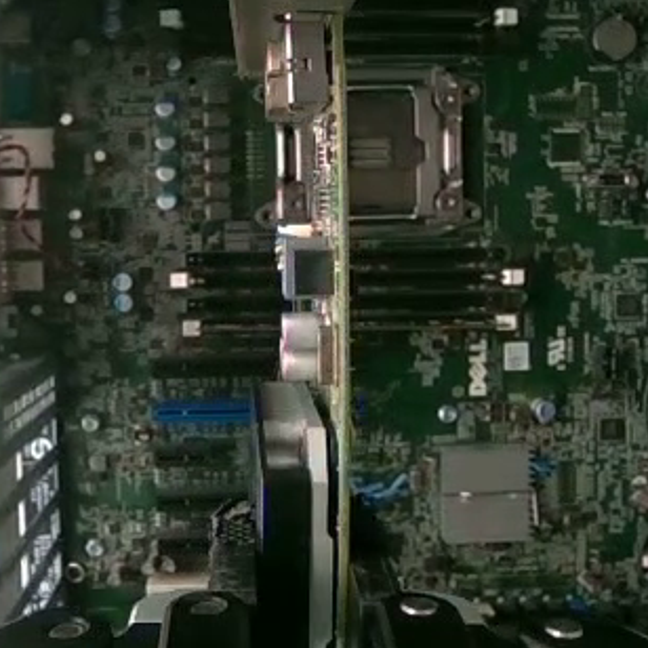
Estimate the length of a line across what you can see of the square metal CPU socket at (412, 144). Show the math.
Real size ~ 6.7 cm
Endpoints: (412, 72), (412, 219)
Size in pixels = 219 - 72 = 147 px
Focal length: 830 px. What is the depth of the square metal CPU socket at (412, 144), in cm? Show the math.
Distance from the camera = focal length * real size / size in pixels = 830 * 6.7 / 147 = 37.8 cm
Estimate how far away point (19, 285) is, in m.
0.362
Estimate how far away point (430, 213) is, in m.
0.375
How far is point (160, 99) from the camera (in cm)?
37.4
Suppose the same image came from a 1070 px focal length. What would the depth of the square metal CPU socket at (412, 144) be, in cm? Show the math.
Distance from the camera = focal length * real size / size in pixels = 1070 * 6.7 / 147 = 48.8 cm
